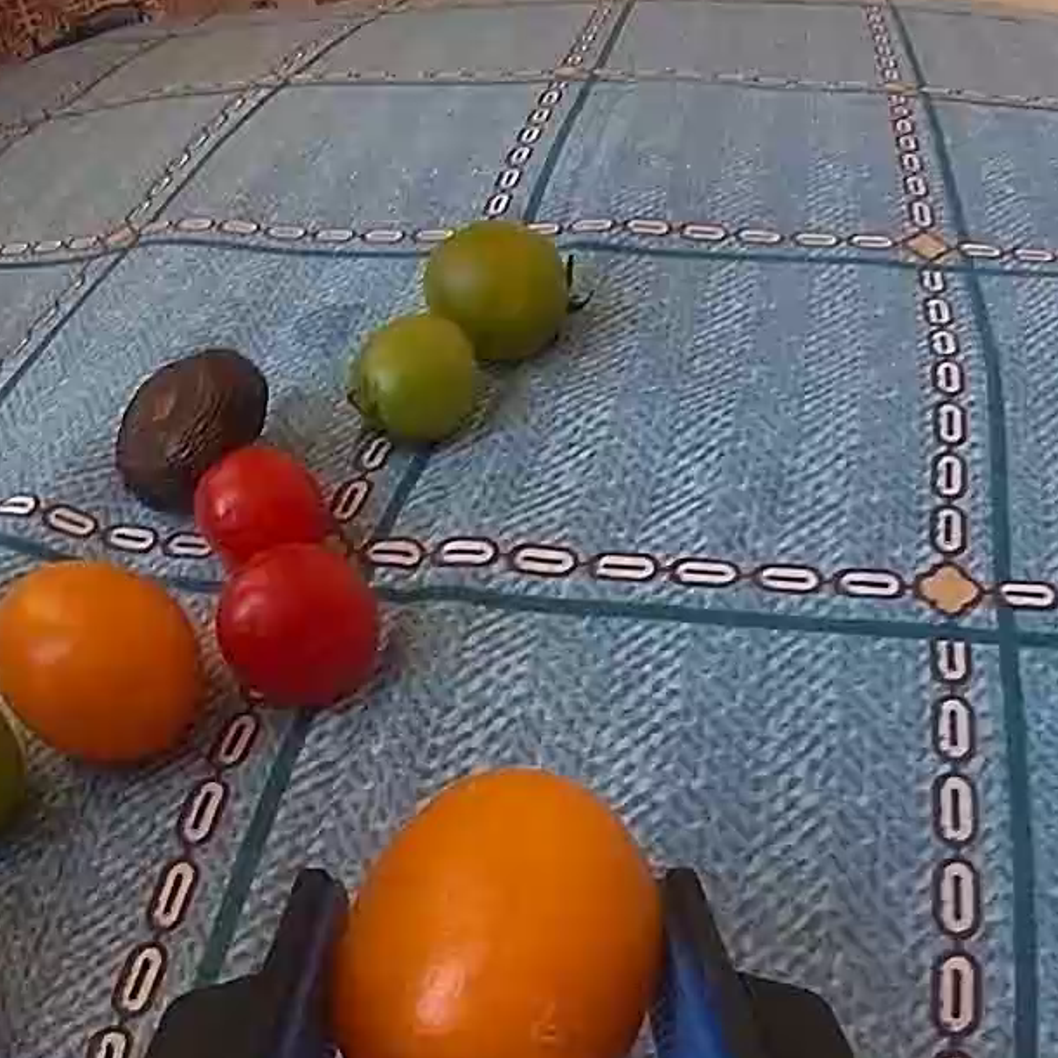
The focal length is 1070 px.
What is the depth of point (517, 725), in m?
0.187
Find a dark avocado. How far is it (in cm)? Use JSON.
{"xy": [205, 403], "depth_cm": 22.0}
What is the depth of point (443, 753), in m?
0.185
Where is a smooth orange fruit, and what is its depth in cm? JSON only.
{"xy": [89, 646], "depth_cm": 17.6}
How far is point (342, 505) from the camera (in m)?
0.232
